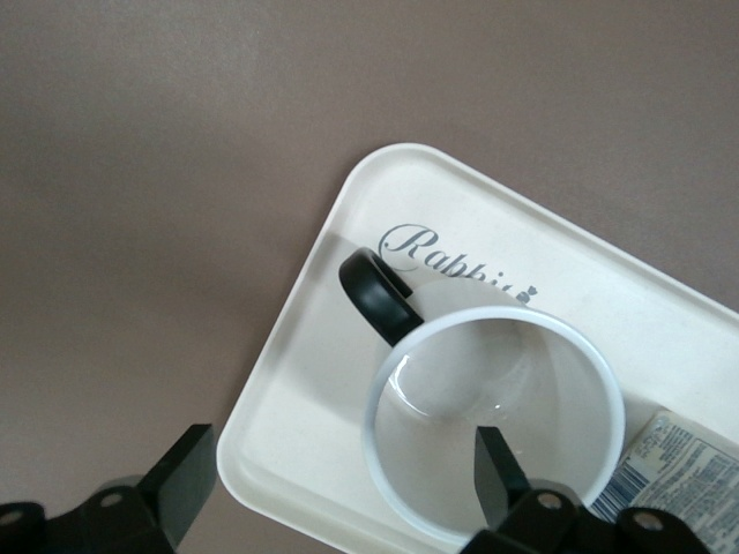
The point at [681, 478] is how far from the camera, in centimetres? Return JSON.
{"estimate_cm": 21.7}

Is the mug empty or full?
It's empty.

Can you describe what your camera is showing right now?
A white mug with a black handle sits on a white tray beside a packet with printed text and a barcode, on a brownish-grey surface, with your black gripper fingers in the foreground.

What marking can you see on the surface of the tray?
The tray has the word "Rabbit" written on it in grey decorative script.

